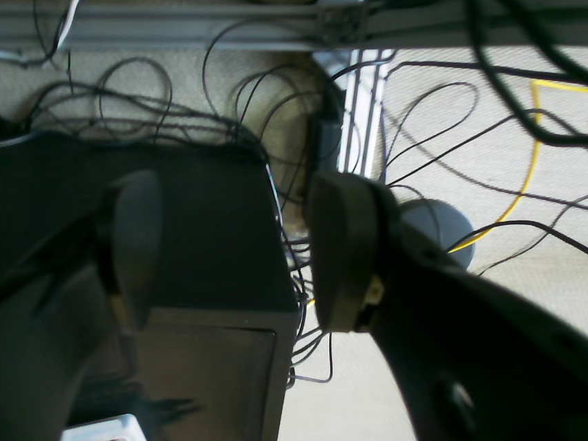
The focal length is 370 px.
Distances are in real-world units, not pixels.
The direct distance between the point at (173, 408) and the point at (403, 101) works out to 0.484 meters.
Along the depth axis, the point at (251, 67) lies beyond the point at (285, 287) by 0.223 meters.
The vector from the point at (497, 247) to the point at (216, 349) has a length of 0.552 meters.
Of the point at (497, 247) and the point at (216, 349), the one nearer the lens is the point at (216, 349).
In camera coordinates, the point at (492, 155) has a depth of 0.597 meters.
